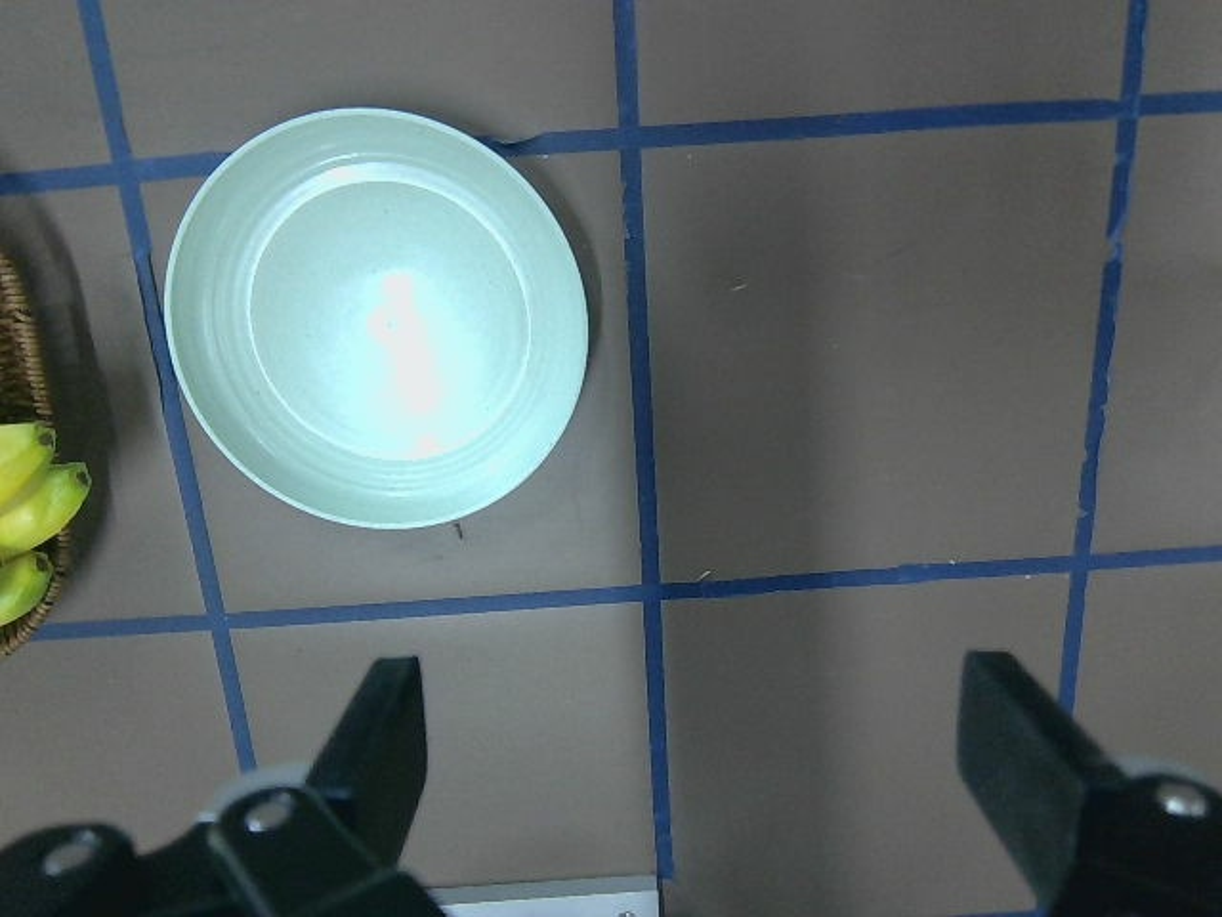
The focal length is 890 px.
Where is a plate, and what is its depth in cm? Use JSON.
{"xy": [379, 323], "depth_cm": 43.8}
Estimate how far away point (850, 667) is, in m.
0.510
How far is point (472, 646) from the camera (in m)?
0.499
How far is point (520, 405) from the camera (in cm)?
44.6
